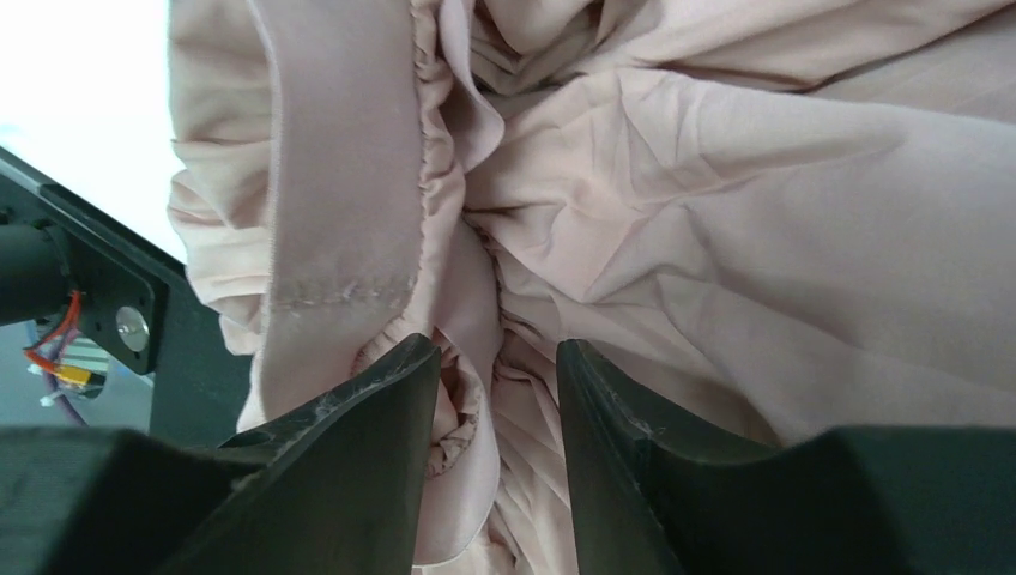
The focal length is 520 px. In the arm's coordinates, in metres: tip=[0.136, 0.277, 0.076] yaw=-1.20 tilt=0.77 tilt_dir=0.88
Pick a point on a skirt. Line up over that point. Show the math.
Skirt: at (467, 289)
Going straight down, the gripper lands at: (532, 323)
Gap right in the picture ≈ -0.015 m
Gap up in the picture ≈ 0.013 m
Picture right, in the arm's axes = (cos(yaw), sin(yaw)) = (cos(-1.20), sin(-1.20)) = (0.362, -0.932)
Picture up, in the arm's axes = (-sin(yaw), cos(yaw)) = (0.932, 0.362)
Move = gap right * picture right + gap up * picture up = -0.015 * (0.362, -0.932) + 0.013 * (0.932, 0.362) = (0.007, 0.019) m
New position = tip + move = (0.136, 0.277) + (0.007, 0.019) = (0.143, 0.296) m
Distance to move = sqrt(0.007^2 + 0.019^2) = 0.02025 m
Lined up before the move (within 0.02 m)? 0.02025 >= 0.02, so no
